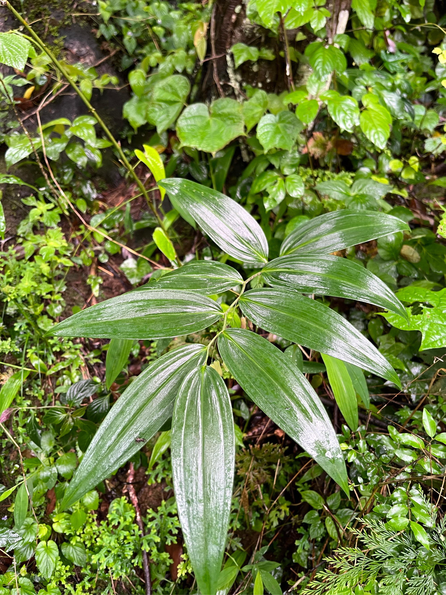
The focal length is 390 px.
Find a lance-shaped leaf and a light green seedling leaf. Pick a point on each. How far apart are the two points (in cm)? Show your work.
Lance-shaped leaf: pixel (142, 316), depth ~ 30.2 cm
Light green seedling leaf: pixel (342, 390), depth ~ 37.2 cm
Difference in the image plane ~ 18.9 cm
Depth difference = 37.2 - 30.2 = 7.0 cm
Total distance = sqrt(difference in the image plane**2 + depth difference**2) = sqrt(18.9**2 + 7.0**2) = 20.2 cm
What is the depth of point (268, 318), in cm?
31.0
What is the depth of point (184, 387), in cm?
29.2
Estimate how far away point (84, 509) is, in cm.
43.9
